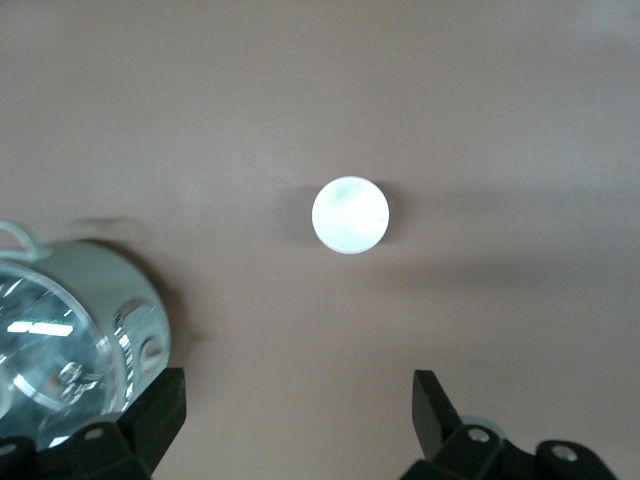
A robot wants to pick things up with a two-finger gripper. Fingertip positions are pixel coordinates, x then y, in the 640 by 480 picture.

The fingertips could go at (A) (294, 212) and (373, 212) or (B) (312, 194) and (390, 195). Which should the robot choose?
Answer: B

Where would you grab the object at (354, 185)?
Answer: [[311, 203], [389, 224]]

